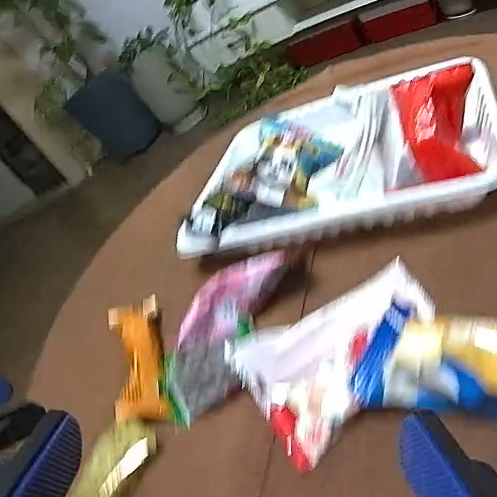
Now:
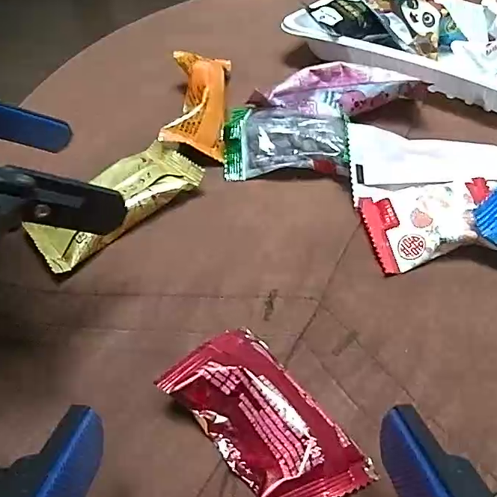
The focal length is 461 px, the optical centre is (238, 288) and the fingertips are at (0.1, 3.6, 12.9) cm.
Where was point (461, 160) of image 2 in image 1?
[338, 325]
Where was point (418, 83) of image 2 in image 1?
[292, 252]
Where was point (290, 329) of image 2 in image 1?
out of view
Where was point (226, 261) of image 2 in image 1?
out of view
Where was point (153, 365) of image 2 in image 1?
out of view
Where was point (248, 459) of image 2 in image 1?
out of view
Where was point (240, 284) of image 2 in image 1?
out of view
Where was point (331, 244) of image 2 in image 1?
[257, 460]
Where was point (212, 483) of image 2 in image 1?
out of view
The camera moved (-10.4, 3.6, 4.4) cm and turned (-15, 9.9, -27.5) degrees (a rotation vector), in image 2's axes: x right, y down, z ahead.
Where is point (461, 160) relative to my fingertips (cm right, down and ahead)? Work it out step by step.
Same point in image 1: (338, 325)
Lens distortion: too large to triangulate
Depth ≈ 21.4 cm
Right of the camera ≈ 11.6 cm
Down from the camera ≈ -6.7 cm
From the fingertips = (right, down, depth) - fingertips = (11.6, -6.7, 21.4) - (0.1, 3.6, 12.9) = (11.5, -10.3, 8.5) cm
Between the fingers? no
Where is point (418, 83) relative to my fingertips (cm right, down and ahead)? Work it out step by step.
Same point in image 1: (292, 252)
Lens distortion: too large to triangulate
Depth ≈ 25.8 cm
Right of the camera ≈ 11.5 cm
Down from the camera ≈ -13.2 cm
From the fingertips = (right, down, depth) - fingertips = (11.5, -13.2, 25.8) - (0.1, 3.6, 12.9) = (11.4, -16.8, 12.9) cm
Between the fingers? no
